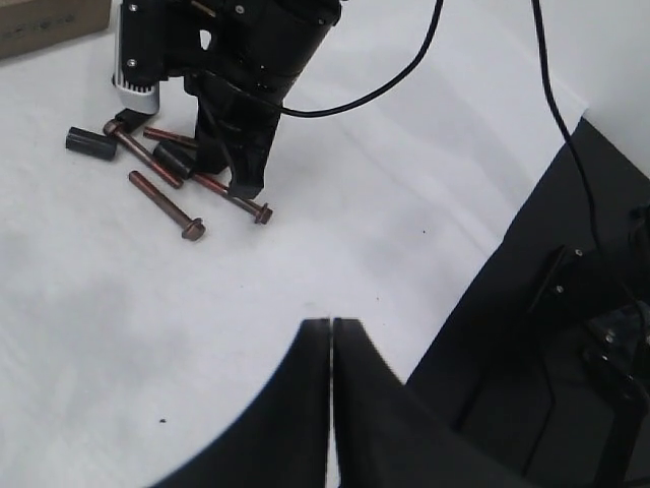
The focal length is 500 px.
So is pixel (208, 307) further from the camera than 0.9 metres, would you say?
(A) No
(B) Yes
A
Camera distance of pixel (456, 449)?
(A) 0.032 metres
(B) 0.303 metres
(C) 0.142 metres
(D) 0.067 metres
D
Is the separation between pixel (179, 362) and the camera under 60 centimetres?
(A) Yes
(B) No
A
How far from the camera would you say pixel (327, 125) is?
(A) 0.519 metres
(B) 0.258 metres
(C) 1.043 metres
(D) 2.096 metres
A
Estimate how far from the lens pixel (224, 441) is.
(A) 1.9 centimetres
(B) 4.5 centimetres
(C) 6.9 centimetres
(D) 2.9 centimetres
C
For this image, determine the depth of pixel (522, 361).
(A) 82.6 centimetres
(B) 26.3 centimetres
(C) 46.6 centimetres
C
